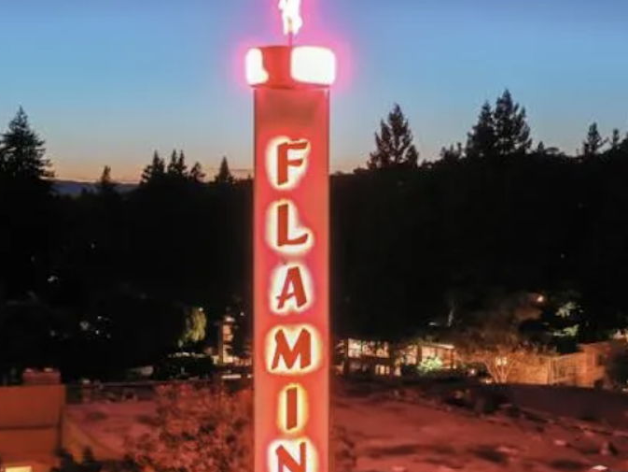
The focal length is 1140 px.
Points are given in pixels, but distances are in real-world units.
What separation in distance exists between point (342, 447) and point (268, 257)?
9.39 meters

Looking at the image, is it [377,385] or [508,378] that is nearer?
[377,385]

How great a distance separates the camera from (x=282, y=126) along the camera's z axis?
70.3 ft

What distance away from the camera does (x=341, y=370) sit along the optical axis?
74.8 metres

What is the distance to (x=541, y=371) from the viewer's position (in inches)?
2922

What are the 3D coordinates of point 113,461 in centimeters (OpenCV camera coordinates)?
(-650, 730, 3653)

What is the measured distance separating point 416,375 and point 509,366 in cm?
686

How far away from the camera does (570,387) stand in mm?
57471

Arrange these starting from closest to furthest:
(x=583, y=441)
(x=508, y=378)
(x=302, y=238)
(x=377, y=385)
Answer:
(x=302, y=238) < (x=583, y=441) < (x=377, y=385) < (x=508, y=378)

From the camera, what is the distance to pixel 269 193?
21.4m

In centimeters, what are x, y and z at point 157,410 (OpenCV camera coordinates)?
(-413, 461, 2980)

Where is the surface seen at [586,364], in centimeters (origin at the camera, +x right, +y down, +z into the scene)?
(1864, 878, 7747)

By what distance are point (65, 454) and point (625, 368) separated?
154ft

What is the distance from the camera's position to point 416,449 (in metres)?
38.9

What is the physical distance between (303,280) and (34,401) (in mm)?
31804

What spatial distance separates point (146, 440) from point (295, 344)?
28.2 feet

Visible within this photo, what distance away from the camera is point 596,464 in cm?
3620

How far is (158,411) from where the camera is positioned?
2875 centimetres

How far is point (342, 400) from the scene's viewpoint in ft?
159

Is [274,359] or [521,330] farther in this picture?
[521,330]

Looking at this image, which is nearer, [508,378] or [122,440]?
[122,440]

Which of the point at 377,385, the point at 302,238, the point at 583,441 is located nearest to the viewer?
the point at 302,238

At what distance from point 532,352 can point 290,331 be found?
5443 centimetres
